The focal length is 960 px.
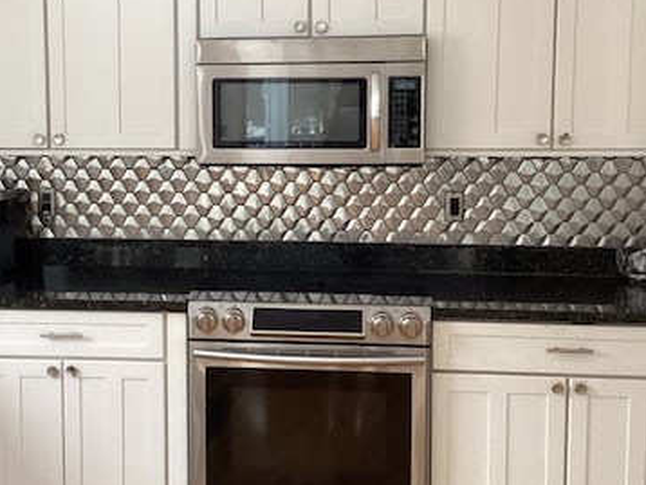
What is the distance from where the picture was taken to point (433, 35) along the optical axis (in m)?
3.26

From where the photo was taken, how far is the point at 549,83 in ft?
10.8

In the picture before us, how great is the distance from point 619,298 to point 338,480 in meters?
1.09

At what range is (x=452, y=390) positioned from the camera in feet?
10.2

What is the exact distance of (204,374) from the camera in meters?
3.09

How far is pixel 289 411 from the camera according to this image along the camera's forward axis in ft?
10.2

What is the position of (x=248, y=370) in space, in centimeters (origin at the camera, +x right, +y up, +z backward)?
(-24, -41, -308)

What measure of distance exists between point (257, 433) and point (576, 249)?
137 centimetres

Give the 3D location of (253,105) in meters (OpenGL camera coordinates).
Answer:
(-0.23, 0.46, -3.21)

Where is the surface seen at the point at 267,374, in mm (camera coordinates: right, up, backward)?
(-176, -417, -3079)

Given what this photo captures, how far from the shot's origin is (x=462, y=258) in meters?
3.64

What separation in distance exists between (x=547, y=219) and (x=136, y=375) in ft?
5.26

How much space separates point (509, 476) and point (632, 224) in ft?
3.52

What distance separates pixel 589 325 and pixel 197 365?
1225 mm

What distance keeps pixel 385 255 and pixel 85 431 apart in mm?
1265

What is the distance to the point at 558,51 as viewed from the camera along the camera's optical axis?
3269mm

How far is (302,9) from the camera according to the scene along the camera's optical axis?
3.25 metres

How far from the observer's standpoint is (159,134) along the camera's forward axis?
3342 mm
